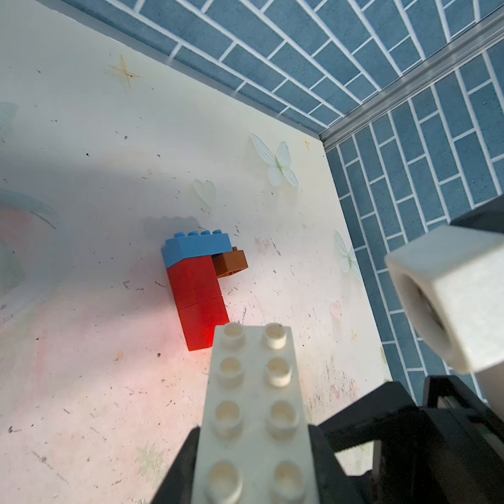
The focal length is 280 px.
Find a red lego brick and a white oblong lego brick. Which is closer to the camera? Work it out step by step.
Red lego brick: pixel (202, 316), depth ≈ 24.6 cm
White oblong lego brick: pixel (225, 480), depth ≈ 7.1 cm
Comparison: 7.1 < 24.6
Answer: white oblong lego brick
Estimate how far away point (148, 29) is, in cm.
33.0
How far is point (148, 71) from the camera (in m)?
0.32
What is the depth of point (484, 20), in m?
0.48
